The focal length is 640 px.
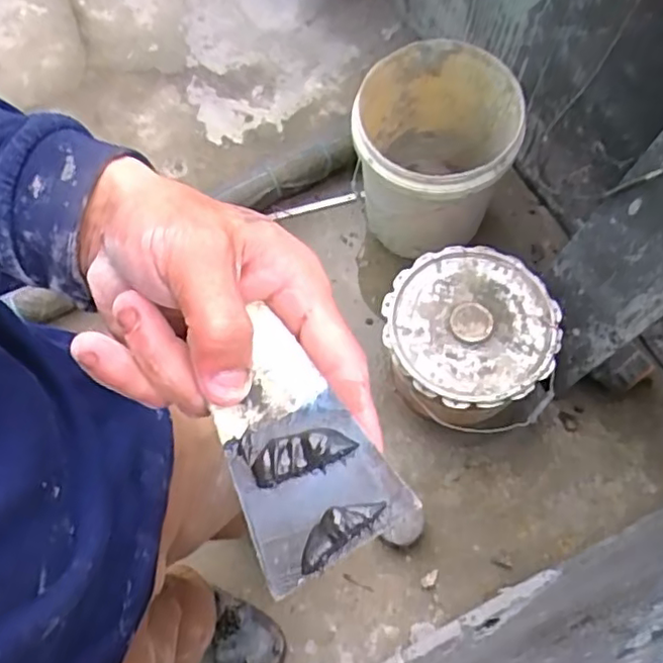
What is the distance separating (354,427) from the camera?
0.740ft

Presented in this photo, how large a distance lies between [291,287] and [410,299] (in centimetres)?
91.1

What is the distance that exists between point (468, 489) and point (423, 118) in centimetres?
74.4

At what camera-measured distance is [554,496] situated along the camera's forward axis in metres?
1.222

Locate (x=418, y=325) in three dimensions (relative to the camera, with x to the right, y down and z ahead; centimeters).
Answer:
(15.3, -1.0, 112.6)

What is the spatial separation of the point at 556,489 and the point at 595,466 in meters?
0.087

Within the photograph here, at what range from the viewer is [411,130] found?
1.346 metres

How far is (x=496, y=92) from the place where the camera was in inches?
43.99

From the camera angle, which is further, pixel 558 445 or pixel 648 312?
pixel 558 445

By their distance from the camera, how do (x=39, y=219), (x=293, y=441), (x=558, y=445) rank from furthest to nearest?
(x=558, y=445) > (x=39, y=219) > (x=293, y=441)

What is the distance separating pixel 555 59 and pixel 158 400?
3.633 ft

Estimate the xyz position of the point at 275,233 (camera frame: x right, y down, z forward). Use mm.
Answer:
(-21, -37, 242)

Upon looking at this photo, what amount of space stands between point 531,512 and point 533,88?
0.806m

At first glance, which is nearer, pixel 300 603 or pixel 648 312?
pixel 648 312

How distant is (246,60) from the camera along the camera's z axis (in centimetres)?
165.9

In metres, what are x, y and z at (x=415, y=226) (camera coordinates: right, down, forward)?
(0.162, -0.201, 1.233)

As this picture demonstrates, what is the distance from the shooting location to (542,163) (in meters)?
1.282

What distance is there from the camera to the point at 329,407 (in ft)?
0.752

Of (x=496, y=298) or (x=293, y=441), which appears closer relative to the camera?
(x=293, y=441)

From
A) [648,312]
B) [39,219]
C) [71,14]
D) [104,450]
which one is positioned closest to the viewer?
[39,219]

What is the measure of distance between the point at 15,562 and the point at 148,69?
5.396 ft

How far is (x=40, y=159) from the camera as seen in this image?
0.281m

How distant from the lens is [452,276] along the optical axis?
1.150m
